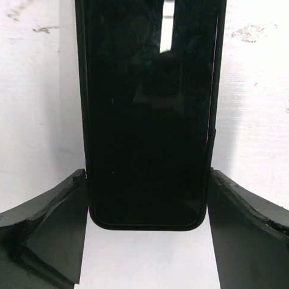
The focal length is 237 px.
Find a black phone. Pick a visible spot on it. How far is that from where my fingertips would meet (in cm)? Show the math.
Where the fingertips would meet: pixel (152, 175), depth ≈ 14.9 cm
Black phone: pixel (147, 108), depth ≈ 12.7 cm
Forward = object depth - fingertip depth = 12.7 - 14.9 = -2.2 cm
Right of the fingertips ≈ -0.3 cm
Down from the fingertips ≈ -3.9 cm
Straight-line distance = √(forward² + right² + down²) = √((-2.2)² + (-0.3)² + (-3.9)²) = 4.5 cm
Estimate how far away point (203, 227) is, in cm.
19.1
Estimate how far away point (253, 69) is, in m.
0.14
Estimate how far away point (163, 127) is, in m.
0.13
